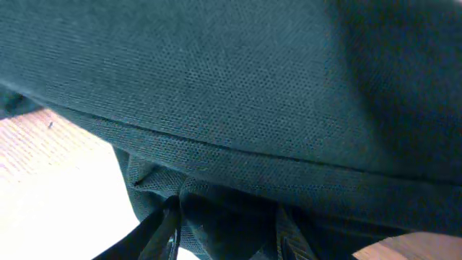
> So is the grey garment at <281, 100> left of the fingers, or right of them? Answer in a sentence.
To grasp the grey garment at <281, 100>, the jaws have to slide right.
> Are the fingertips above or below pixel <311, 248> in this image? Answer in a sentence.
The fingertips appear above pixel <311, 248> in the image.
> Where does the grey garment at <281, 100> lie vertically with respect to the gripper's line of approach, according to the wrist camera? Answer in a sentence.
In the wrist camera image, the vertical offset of the grey garment at <281, 100> from the gripper's pointing line is 4.6 centimetres up.
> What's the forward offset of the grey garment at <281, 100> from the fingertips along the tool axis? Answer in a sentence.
The forward offset of the grey garment at <281, 100> from the gripper's fingertips along the gripper's axis is 0.7 centimetres.
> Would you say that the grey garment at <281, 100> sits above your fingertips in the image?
Yes.
